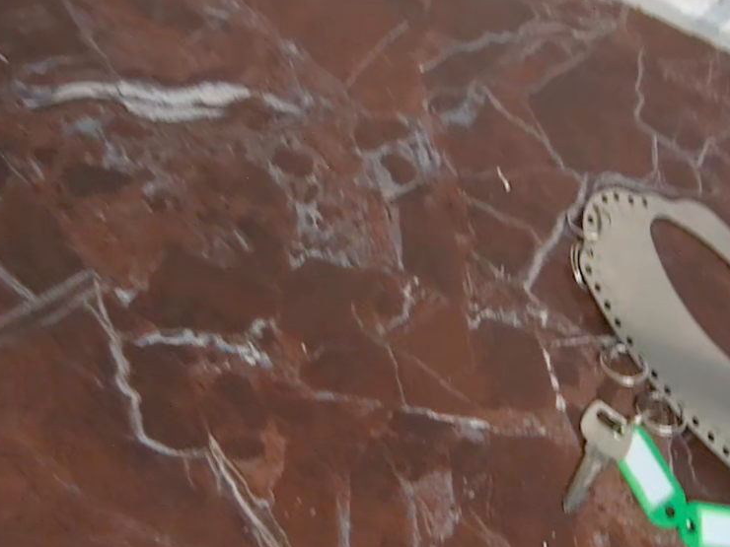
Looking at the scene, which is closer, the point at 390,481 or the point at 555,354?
the point at 390,481

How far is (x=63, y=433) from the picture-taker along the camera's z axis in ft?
0.817

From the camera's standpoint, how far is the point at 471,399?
307 mm

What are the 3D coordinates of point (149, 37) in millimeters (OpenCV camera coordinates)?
(-104, -106, 319)

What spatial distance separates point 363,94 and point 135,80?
0.113 metres

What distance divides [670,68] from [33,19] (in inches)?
14.51

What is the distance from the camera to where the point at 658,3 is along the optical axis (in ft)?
1.512

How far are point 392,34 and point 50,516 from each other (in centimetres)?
27.5

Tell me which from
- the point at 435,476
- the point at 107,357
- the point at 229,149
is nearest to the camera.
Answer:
the point at 107,357

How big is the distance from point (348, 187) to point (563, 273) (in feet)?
0.395

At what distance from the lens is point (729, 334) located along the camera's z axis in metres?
0.370

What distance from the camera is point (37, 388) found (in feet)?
0.826

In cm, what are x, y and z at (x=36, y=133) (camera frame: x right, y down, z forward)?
(-14.3, -5.7, 28.6)

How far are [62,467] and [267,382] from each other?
0.084 meters

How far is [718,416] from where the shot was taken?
337mm

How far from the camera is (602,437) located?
0.320 meters

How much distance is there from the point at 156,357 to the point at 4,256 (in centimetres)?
7.1

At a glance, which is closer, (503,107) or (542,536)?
(542,536)

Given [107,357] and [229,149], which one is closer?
[107,357]

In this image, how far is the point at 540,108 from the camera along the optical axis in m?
0.382

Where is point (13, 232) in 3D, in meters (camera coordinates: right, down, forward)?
(-0.144, -0.016, 0.269)

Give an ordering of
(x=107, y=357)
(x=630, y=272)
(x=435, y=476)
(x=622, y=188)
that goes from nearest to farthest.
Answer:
1. (x=107, y=357)
2. (x=435, y=476)
3. (x=630, y=272)
4. (x=622, y=188)

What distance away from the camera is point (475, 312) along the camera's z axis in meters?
0.324
